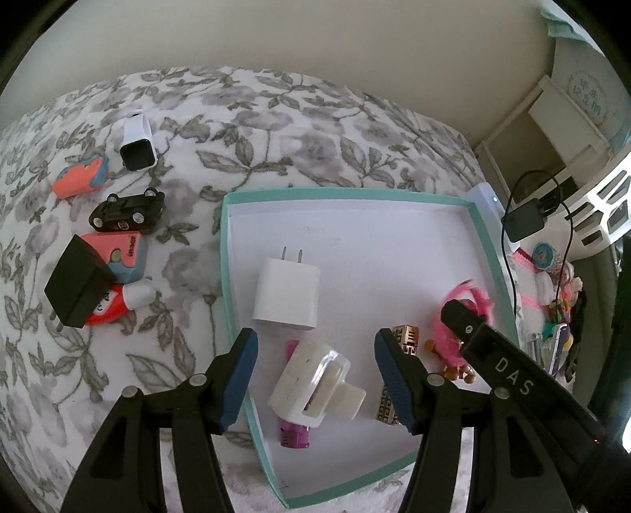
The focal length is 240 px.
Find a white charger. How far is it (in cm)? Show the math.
Location: (286, 291)
Opposite edges: (283, 326), (293, 261)
Apparent span = √((293 - 283)² + (326 - 261)²) = 66 px
Physical span ≈ 4.3 cm
Depth = focal length × physical span / apparent span = 240 × 4.3 / 66 = 15.6 cm
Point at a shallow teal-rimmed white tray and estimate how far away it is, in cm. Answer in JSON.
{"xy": [226, 253], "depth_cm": 15.0}
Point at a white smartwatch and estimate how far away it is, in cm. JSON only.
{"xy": [136, 144], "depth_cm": 14.4}
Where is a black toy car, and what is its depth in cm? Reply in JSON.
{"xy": [128, 213], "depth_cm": 13.9}
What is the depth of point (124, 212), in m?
0.139
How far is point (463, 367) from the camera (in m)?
0.177
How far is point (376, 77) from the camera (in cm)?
33.0
